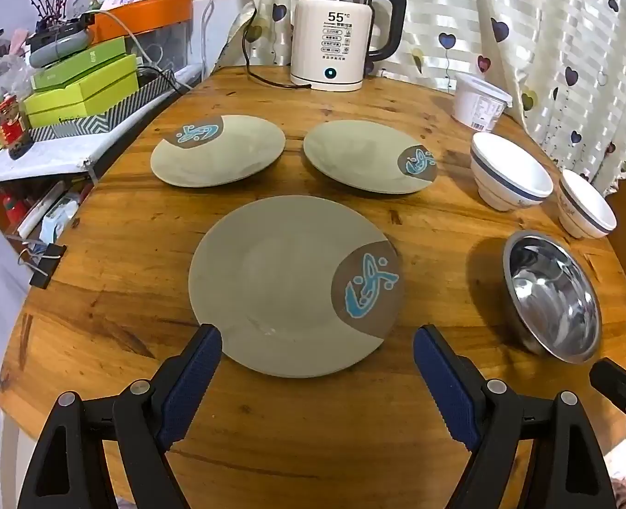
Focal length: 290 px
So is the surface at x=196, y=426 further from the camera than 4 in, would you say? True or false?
True
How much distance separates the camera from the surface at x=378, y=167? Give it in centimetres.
The camera is 29.0 cm from the surface at x=378, y=167.
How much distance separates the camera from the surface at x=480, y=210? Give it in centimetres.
The depth is 27.5 cm.
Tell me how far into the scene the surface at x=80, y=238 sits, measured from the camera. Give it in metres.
I'd estimate 0.210 m.
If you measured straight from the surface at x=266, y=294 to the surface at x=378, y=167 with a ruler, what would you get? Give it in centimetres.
Approximately 18.7 cm.
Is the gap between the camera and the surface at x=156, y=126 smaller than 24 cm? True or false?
False
